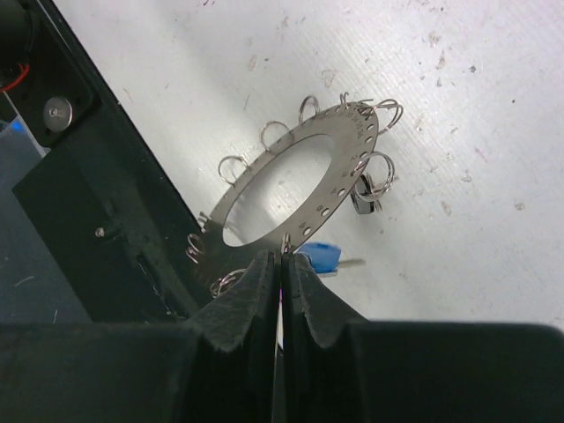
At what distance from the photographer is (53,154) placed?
1.096 feet

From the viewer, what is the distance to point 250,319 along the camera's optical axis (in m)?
0.080

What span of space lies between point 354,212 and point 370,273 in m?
0.045

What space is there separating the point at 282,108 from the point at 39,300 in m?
0.278

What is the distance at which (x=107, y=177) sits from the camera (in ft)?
1.056

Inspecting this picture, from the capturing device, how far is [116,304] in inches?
12.77

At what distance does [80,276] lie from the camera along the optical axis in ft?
1.091

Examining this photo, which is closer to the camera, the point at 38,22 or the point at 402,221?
the point at 402,221

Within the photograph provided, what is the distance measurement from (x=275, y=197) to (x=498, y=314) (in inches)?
6.77

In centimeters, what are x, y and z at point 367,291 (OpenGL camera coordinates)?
(6.1, -5.7, -27.1)

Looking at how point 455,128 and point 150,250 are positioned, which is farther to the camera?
point 150,250

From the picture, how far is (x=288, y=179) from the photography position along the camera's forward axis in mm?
283

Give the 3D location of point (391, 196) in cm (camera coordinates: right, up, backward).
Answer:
(7.6, 1.1, -26.4)

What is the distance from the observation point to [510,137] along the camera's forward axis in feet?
0.796

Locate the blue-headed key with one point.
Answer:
(322,256)

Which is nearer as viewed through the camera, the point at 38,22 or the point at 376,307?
the point at 376,307

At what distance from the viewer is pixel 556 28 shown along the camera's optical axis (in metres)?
0.233

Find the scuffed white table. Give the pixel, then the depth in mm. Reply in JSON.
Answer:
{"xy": [491, 132], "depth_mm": 245}

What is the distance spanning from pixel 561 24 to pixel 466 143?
9.0 cm
